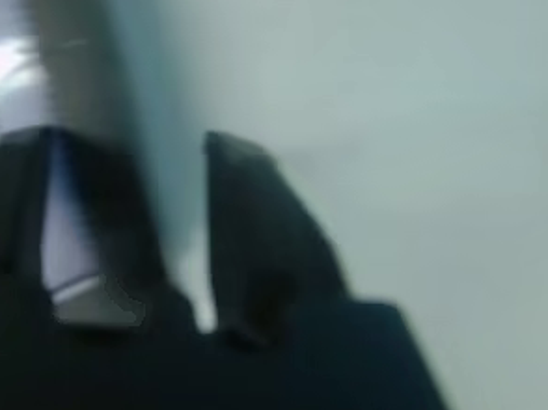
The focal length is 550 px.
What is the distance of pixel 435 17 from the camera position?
0.540ft

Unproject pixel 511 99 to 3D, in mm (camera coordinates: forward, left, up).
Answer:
(170, -62, 29)

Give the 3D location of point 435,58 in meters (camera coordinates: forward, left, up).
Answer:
(0.166, -0.043, 0.040)

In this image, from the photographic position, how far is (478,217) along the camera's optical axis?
0.174m

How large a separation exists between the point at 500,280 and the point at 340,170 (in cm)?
5.4

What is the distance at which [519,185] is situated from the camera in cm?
17.4

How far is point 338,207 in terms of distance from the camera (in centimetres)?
17.0

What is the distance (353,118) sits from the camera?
166mm

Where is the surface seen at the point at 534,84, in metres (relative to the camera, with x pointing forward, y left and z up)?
(0.170, -0.068, 0.033)

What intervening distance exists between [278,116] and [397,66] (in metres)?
0.034

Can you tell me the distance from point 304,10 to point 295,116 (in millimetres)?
30

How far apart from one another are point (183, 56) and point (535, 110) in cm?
9.6

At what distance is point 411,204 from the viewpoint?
17.2 cm

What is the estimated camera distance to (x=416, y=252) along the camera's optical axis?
17.4 cm

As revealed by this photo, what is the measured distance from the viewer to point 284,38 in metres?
0.161

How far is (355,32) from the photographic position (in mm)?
163
